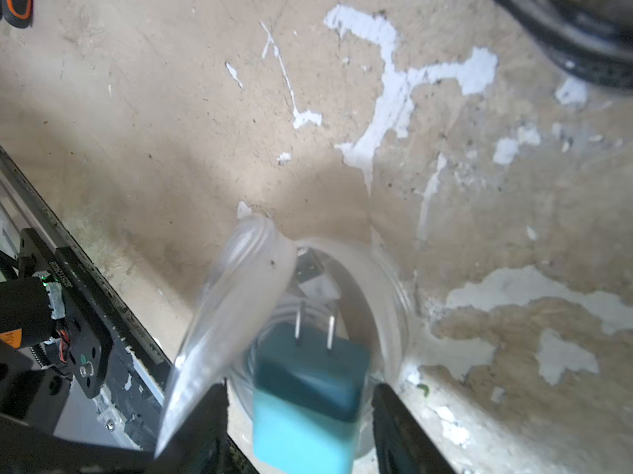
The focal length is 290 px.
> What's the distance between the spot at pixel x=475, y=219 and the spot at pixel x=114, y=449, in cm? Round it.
~14 centimeters
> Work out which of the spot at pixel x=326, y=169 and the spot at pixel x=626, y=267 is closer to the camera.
The spot at pixel x=626, y=267
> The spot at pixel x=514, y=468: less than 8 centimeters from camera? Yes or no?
No
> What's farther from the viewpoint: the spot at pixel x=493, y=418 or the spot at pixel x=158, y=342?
The spot at pixel x=158, y=342
